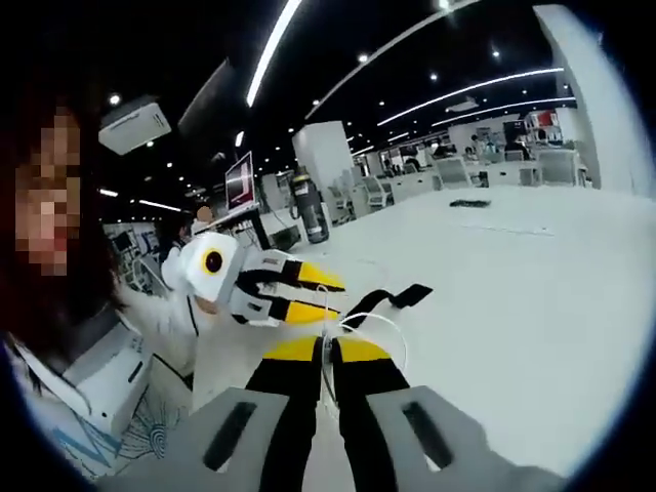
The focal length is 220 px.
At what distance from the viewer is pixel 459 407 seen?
0.323ft

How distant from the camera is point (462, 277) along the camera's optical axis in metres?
0.26

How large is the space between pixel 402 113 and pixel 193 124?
510.8 centimetres

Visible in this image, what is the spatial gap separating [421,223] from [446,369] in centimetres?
49.0

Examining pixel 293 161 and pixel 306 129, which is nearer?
pixel 306 129

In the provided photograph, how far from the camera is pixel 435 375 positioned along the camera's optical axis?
13.7 centimetres

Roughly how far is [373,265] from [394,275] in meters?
0.07

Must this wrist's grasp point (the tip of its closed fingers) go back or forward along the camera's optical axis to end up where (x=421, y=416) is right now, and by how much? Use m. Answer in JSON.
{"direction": "back", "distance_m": 0.084}

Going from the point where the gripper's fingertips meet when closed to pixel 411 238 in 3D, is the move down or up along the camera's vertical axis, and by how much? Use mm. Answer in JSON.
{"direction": "up", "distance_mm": 68}

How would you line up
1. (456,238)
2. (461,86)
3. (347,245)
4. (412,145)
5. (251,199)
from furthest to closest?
(412,145)
(461,86)
(251,199)
(347,245)
(456,238)

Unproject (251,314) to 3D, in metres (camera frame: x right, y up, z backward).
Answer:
(-0.078, -0.074, -0.210)

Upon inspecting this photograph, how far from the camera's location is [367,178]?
360.9 centimetres

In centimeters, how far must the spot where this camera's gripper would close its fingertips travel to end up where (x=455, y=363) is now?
11.1

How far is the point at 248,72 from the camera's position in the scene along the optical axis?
2008 mm

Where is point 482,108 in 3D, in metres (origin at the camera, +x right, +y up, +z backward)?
(3.737, 3.250, -3.386)

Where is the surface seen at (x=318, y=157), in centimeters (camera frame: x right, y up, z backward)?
(-17.7, 195.2, -462.0)

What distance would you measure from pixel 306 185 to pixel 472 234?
19.13 inches

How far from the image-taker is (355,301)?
0.975 feet

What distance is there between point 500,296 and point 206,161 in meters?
1.31

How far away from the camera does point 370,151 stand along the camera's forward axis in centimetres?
516.0

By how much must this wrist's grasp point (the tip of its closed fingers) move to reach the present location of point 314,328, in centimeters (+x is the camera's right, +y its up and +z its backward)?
(-2.6, -5.2, -13.2)

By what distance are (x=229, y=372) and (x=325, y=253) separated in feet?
1.31

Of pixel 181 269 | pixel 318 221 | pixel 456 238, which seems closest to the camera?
pixel 181 269

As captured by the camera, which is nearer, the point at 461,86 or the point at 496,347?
the point at 496,347

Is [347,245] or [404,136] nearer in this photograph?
[347,245]

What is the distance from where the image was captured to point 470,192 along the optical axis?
2.577 ft

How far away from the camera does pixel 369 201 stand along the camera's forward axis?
12.053ft
